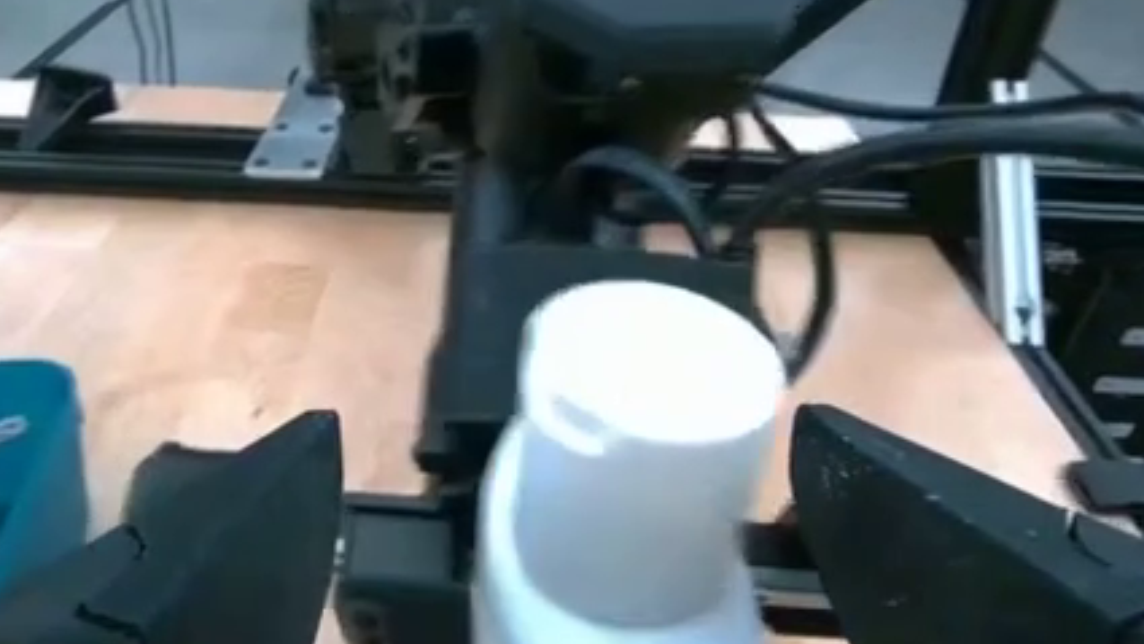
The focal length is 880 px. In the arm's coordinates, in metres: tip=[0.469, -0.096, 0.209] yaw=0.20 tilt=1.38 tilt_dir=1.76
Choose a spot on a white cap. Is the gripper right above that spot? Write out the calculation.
White cap: at (650, 367)
Spot straight below the gripper: (561, 436)
Gap right in the image ≈ 0.006 m
Gap up in the image ≈ -0.010 m (measured parallel to the ground, though from here the point appears above the landing spot)
Image right, in the arm's axes = (cos(yaw), sin(yaw)) = (cos(0.20), sin(0.20)) = (0.980, 0.199)
Image up, in the arm's axes = (-sin(yaw), cos(yaw)) = (-0.199, 0.980)
Move = gap right · image right + gap up · image up = 0.006 · (0.980, 0.199) + (-0.010) · (-0.199, 0.980) = (0.008, -0.009) m
Target = tip + move = (0.469, -0.096) + (0.008, -0.009) = (0.477, -0.105) m
Distance to move = √(0.008² + (-0.009)²) = 0.012 m
Lined up (within 0.02 m)? 0.012 < 0.02, so yes
